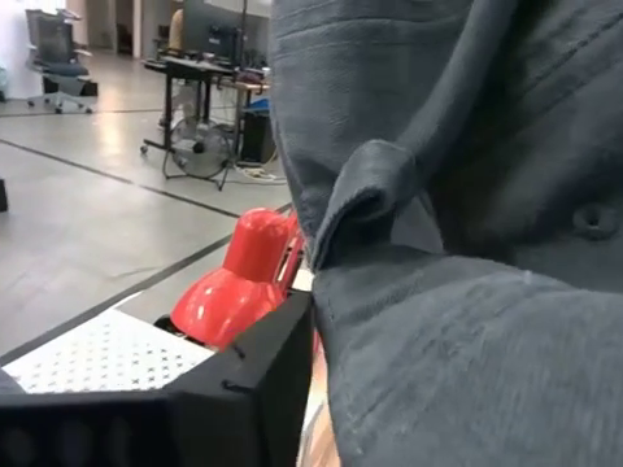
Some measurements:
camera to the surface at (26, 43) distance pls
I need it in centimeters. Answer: Looks like 448.6 centimeters.
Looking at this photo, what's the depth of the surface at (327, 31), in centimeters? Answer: Around 11.5 centimeters.
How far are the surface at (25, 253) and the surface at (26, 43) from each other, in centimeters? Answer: Approximately 322.6 centimeters.
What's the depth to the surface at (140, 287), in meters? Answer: 2.225 meters.
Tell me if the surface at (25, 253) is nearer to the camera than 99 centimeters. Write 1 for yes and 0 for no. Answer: 0
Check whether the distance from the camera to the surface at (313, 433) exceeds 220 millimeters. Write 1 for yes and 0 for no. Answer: 1
